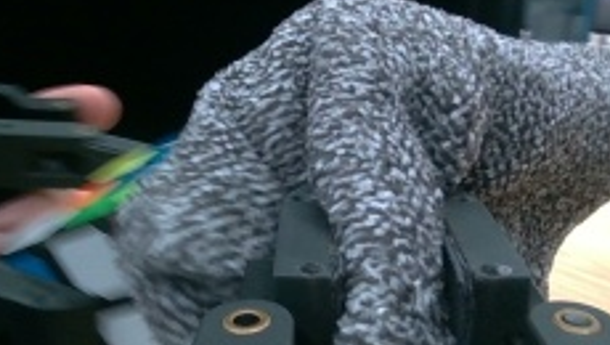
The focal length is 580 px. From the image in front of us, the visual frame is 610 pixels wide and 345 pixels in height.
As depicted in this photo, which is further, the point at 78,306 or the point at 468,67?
the point at 78,306

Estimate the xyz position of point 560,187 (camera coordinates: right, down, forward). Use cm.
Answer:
(5.0, 0.3, 11.0)

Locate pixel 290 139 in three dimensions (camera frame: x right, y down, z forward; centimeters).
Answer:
(-0.2, -0.5, 9.5)

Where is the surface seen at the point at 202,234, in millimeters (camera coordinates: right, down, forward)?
(-15, 10, 88)

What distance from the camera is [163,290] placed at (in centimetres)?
9.0

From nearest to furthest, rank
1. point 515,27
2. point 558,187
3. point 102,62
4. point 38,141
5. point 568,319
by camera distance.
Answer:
point 568,319, point 558,187, point 38,141, point 102,62, point 515,27

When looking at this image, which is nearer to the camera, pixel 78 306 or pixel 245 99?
pixel 245 99

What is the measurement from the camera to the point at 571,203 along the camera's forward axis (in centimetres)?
11.6

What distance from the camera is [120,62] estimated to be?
1.142 metres

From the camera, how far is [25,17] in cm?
97.7

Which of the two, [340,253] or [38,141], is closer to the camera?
[340,253]

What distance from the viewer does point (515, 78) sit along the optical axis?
3.82 inches

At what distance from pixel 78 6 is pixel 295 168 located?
106.9 cm

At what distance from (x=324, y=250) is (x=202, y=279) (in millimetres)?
21

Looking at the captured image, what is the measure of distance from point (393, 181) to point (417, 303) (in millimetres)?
19

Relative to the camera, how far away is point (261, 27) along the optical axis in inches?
55.12

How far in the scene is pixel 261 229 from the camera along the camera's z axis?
9.1 cm

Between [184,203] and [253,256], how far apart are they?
0.044 feet

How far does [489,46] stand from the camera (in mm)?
97

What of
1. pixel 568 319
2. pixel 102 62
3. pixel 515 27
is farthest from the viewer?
pixel 515 27

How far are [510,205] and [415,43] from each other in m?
0.035

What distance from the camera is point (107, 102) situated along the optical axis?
210mm
